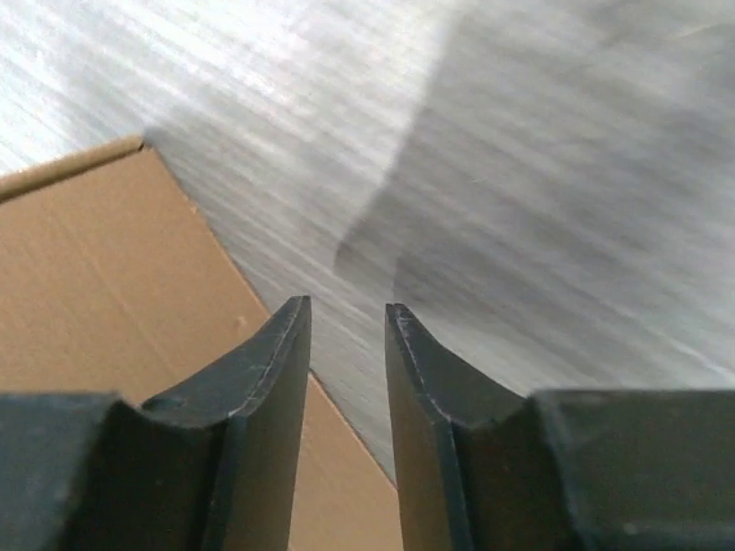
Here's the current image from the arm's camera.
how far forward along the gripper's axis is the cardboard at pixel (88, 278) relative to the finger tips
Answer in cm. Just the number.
0.6

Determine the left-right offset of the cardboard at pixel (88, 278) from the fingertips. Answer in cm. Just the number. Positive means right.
-7.6

